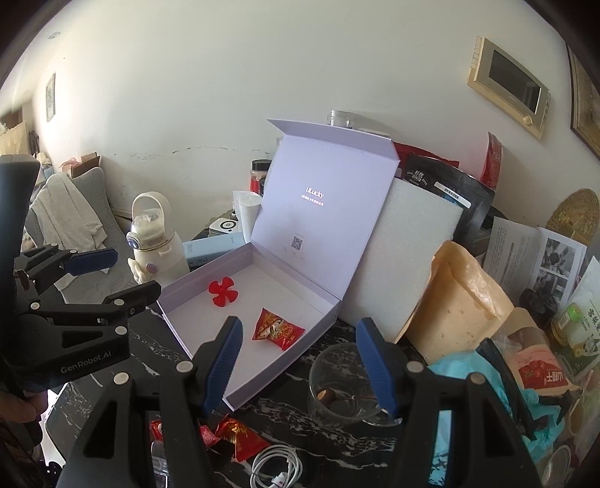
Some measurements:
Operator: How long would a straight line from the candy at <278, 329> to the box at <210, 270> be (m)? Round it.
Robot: about 0.18 metres
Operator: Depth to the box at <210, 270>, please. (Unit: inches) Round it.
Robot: about 16 inches
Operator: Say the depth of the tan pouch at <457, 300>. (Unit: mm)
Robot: about 241 millimetres
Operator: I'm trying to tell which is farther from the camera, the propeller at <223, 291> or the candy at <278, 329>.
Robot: the propeller
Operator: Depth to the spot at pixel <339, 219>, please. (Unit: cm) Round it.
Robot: about 34 centimetres
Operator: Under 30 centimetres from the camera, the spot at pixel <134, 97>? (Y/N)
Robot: N
